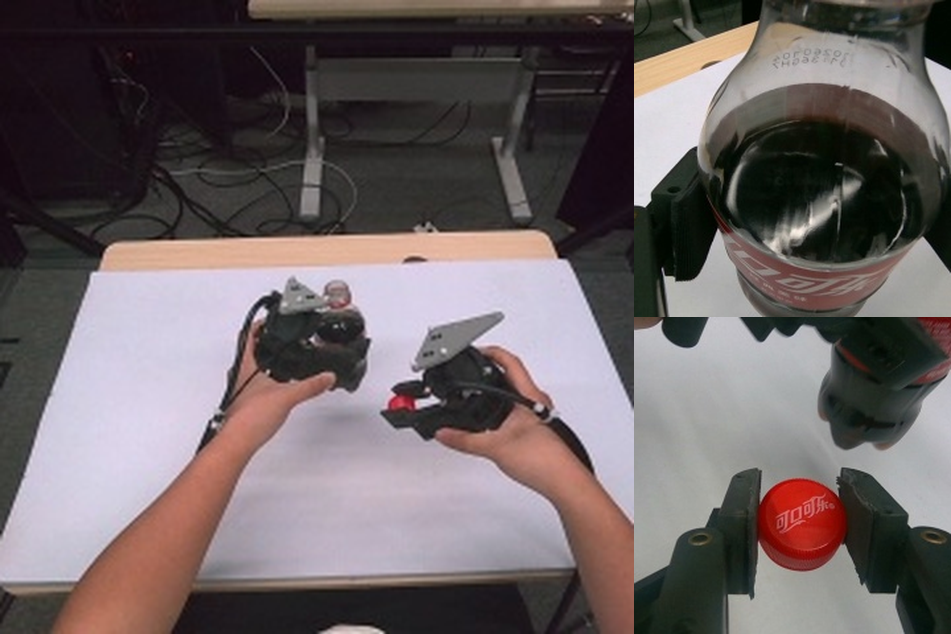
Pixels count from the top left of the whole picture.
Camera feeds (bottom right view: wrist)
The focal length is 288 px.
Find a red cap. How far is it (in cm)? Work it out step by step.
Pixel: (799, 523)
Edges: (802, 478), (802, 570)
Apparent size = 570 - 478 = 92 px
True size ≈ 3.1 cm
Depth = focal length × true size / apparent size = 288 × 3.1 / 92 = 9.7 cm
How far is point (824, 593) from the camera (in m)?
0.214
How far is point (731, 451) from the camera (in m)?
0.267
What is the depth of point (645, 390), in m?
0.298
